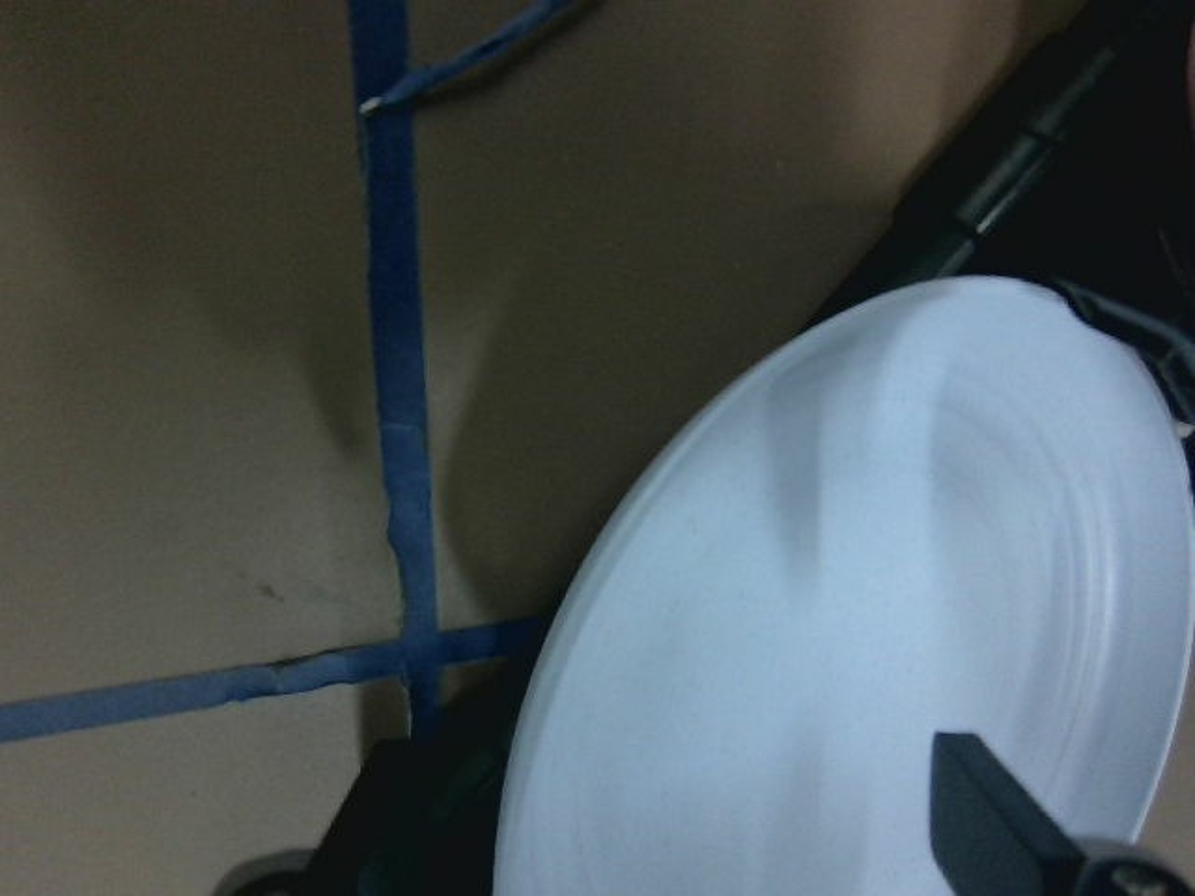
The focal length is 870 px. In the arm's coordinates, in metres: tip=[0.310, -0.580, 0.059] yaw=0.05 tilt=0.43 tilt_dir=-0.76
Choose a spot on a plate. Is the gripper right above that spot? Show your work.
Plate: at (919, 531)
Where the gripper would land: (580, 591)
Offset right in the picture ≈ 0.082 m
Offset up in the picture ≈ 0.013 m
Picture right, in the arm's axes = (cos(yaw), sin(yaw)) = (cos(0.05), sin(0.05)) = (0.999, 0.050)
Picture up, in the arm's axes = (-sin(yaw), cos(yaw)) = (-0.050, 0.999)
Move = offset right × picture right + offset up × picture up = 0.082 × (0.999, 0.050) + 0.013 × (-0.050, 0.999) = (0.081, 0.017) m
Goal = tip + move = (0.310, -0.580) + (0.081, 0.017) = (0.391, -0.563) m
Distance to move = √(0.081² + 0.017²) = 0.083 m
Lined up (within 0.02 m)? 0.083 ≥ 0.02, so no
